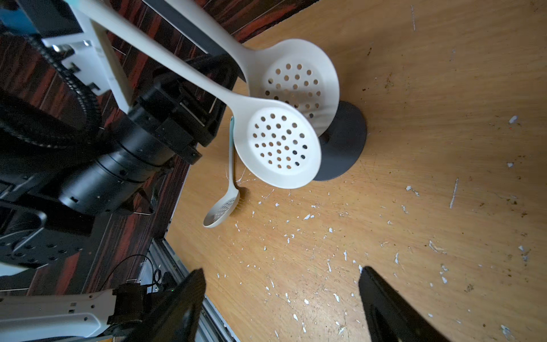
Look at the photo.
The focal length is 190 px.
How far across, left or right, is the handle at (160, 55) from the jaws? 0.088 meters left
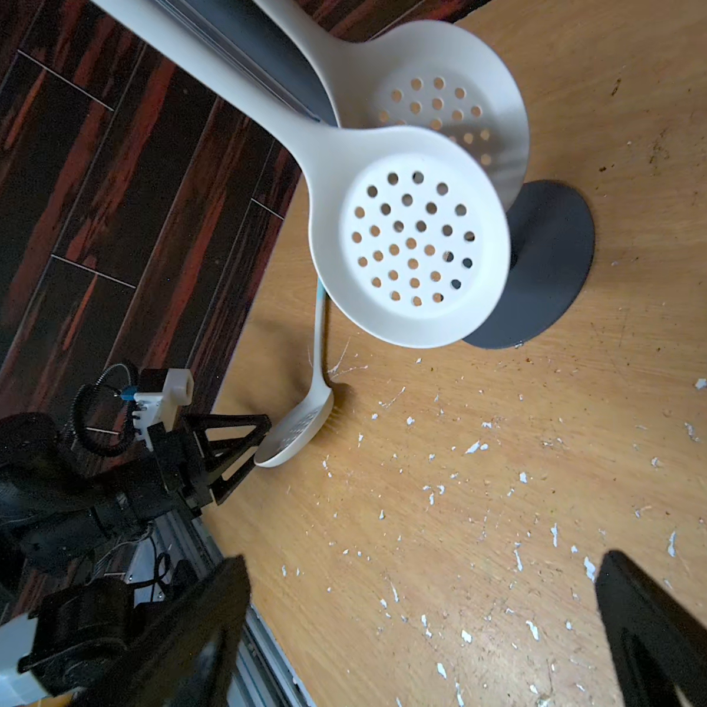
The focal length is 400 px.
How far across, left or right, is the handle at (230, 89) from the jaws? 0.077 meters left
